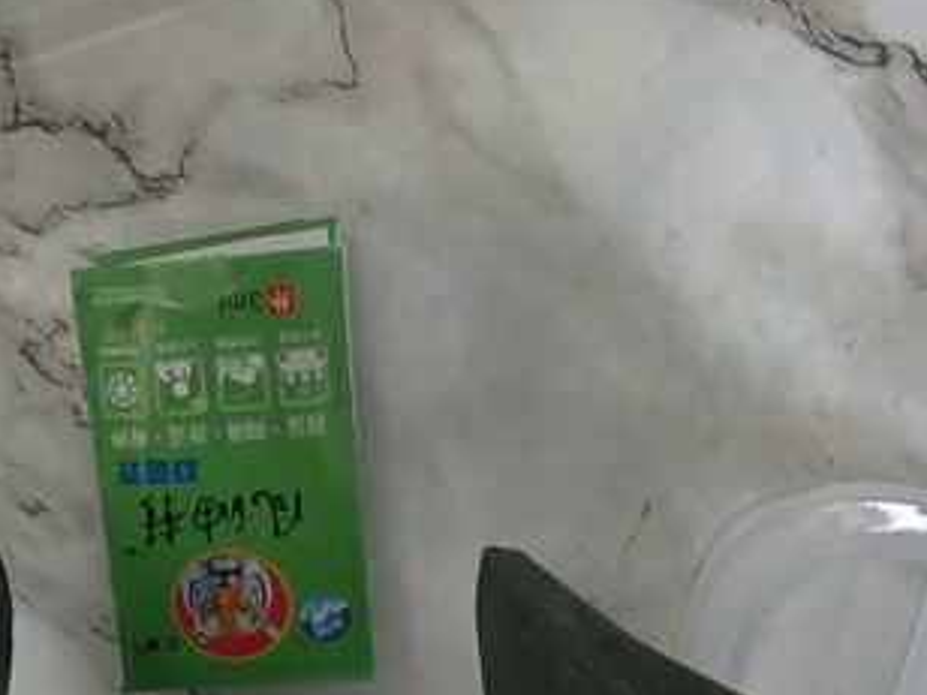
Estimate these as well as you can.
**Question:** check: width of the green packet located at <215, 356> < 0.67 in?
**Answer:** No.

